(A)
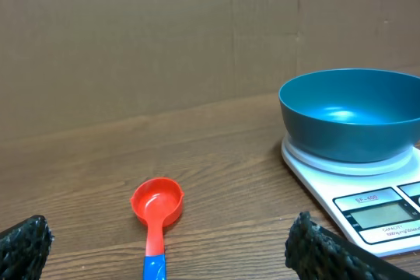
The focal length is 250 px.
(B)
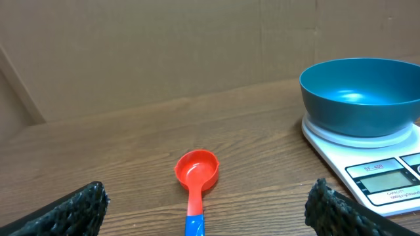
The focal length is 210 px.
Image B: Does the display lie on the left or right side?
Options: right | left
right
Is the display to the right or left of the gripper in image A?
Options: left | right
right
